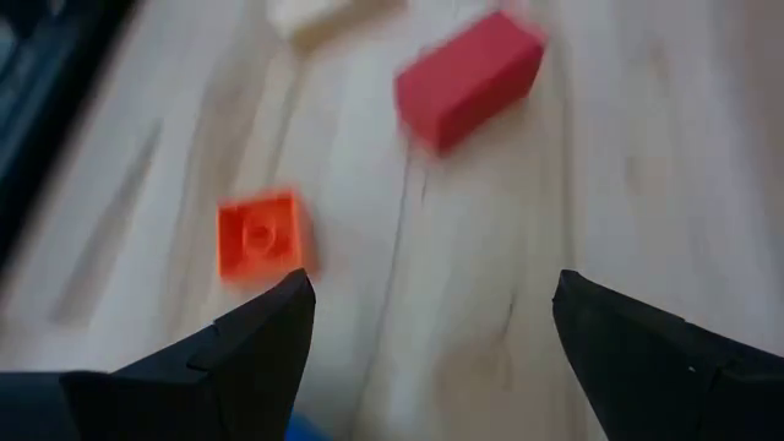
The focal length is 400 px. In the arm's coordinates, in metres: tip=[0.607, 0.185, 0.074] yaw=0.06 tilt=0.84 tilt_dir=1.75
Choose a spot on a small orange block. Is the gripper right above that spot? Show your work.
Small orange block: at (260, 237)
Where the gripper would land: (439, 331)
Gap right in the image ≈ -0.065 m
Gap up in the image ≈ 0.032 m
Image right, in the arm's axes = (cos(yaw), sin(yaw)) = (cos(0.06), sin(0.06)) = (0.998, 0.060)
Image up, in the arm's axes = (-sin(yaw), cos(yaw)) = (-0.060, 0.998)
Move = gap right × image right + gap up × image up = -0.065 × (0.998, 0.060) + 0.032 × (-0.060, 0.998) = (-0.067, 0.028) m
New position = tip + move = (0.607, 0.185) + (-0.067, 0.028) = (0.540, 0.213) m
Distance to move = √((-0.067)² + 0.028²) = 0.073 m
Lined up (within 0.02 m)? 0.073 ≥ 0.02, so no
